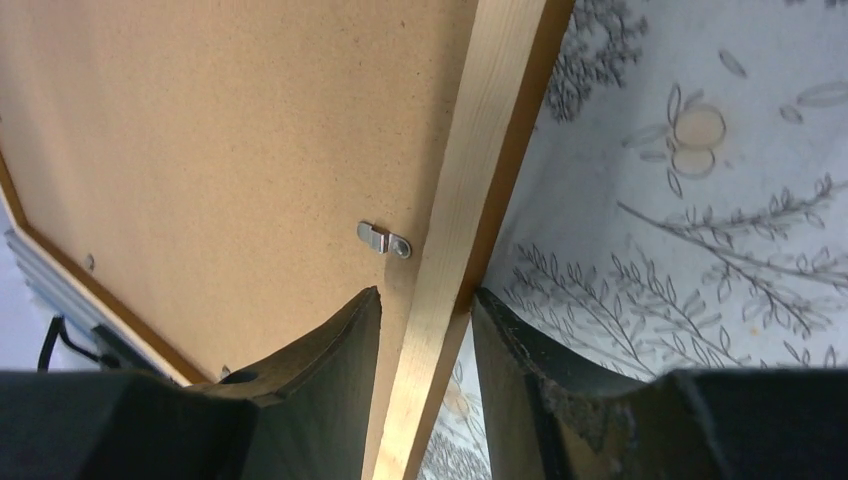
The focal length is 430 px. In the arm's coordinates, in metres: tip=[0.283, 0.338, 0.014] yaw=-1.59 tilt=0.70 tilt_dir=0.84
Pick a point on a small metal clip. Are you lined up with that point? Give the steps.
Small metal clip: pixel (384, 242)
Spot straight below the gripper: (426, 297)
Offset right in the image ≈ -0.021 m
Offset up in the image ≈ 0.014 m
Image right, in the arm's axes = (cos(yaw), sin(yaw)) = (cos(-1.59), sin(-1.59)) = (-0.019, -1.000)
Image up, in the arm's axes = (-sin(yaw), cos(yaw)) = (1.000, -0.019)
Move = offset right × image right + offset up × image up = -0.021 × (-0.019, -1.000) + 0.014 × (1.000, -0.019) = (0.014, 0.021) m
New position = tip + move = (0.283, 0.338) + (0.014, 0.021) = (0.297, 0.359) m
Distance to move = √(0.014² + 0.021²) = 0.025 m
Lined up (within 0.02 m)? 0.025 ≥ 0.02, so no
